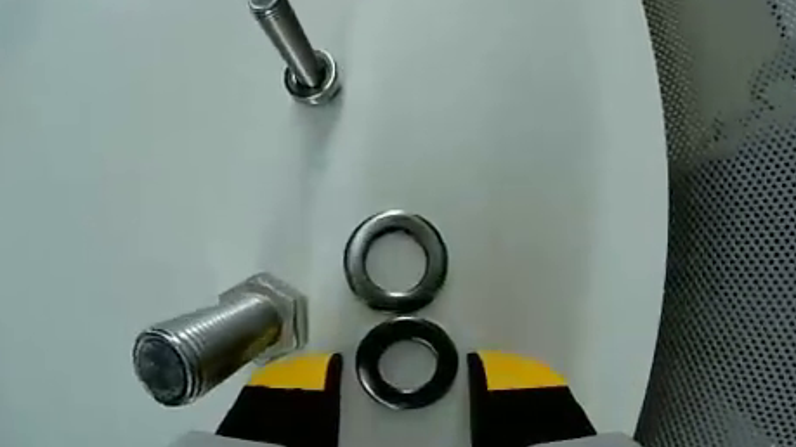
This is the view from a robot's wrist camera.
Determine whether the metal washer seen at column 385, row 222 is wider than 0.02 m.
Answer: yes
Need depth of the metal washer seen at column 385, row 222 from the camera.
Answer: about 0.13 m
